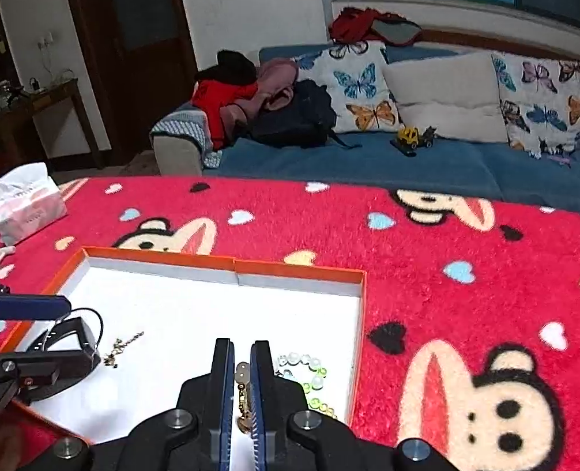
Prompt: From this vantage point, how far off is point [422, 245]?
Response: 0.35 m

Prompt: Which is further into the scene, point [208, 297] or point [409, 24]?
Response: point [409, 24]

Prompt: Which is nearer to us in this shot, point [70, 206] or point [287, 22]?
Response: point [70, 206]

Prompt: How far away from the viewer does point [435, 94] sit?
Response: 1.50 m

